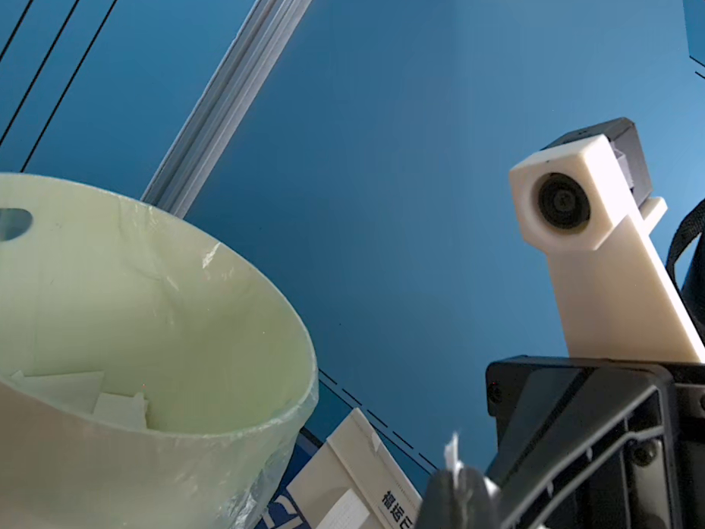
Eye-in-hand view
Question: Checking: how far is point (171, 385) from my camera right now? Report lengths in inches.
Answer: 21.4 in.

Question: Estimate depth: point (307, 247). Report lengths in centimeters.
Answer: 75.4 cm.

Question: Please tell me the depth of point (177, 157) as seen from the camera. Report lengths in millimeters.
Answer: 780 mm.

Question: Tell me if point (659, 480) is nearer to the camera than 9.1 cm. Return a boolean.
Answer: False

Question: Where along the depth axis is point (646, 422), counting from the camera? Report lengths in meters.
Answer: 0.143 m.

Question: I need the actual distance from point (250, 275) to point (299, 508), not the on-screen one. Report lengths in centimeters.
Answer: 19.3 cm.

